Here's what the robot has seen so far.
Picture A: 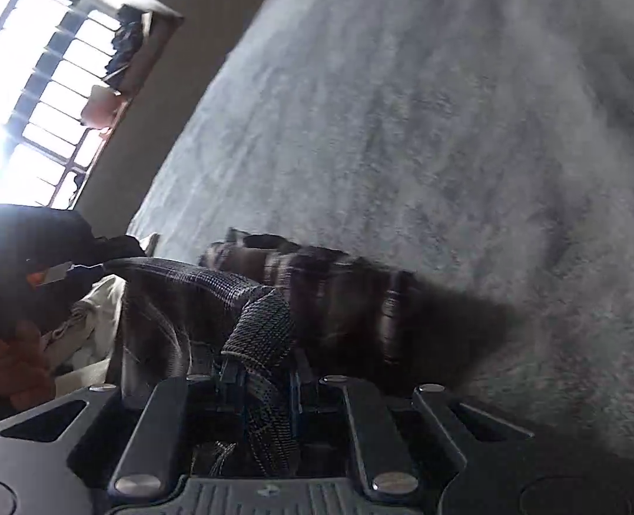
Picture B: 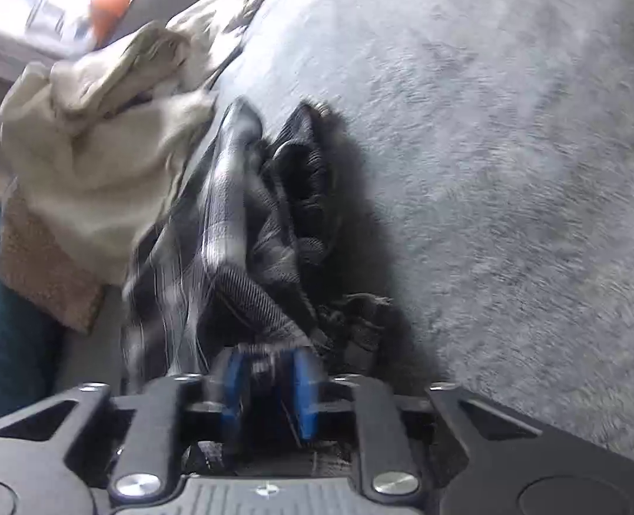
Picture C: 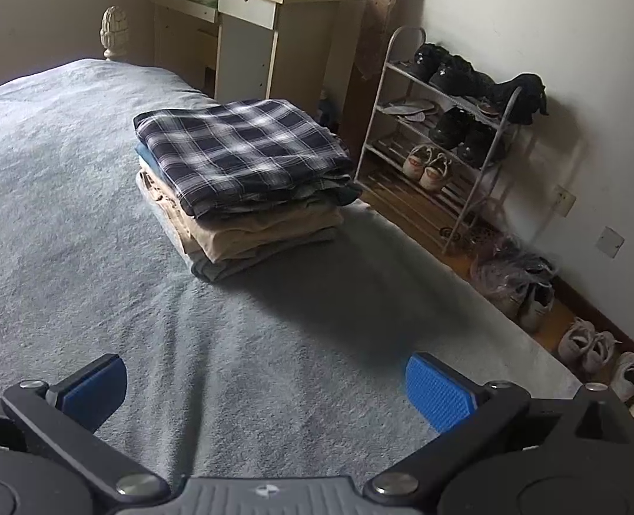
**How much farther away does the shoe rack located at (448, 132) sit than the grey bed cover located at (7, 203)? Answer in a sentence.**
Subtracting the depth of the grey bed cover located at (7, 203) from that of the shoe rack located at (448, 132) gives 72.2 centimetres.

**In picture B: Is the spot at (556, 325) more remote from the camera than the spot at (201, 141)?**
no

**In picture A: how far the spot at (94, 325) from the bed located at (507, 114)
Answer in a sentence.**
The actual distance between the spot at (94, 325) and the bed located at (507, 114) is close to 66.2 centimetres.

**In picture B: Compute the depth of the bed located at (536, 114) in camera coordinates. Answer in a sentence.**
The z-distance from the camera to the bed located at (536, 114) is 16.8 centimetres.

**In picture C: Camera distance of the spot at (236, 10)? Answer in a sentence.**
Along the camera's viewing axis, the spot at (236, 10) is 124.0 centimetres out.

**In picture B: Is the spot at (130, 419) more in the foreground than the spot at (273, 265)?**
yes

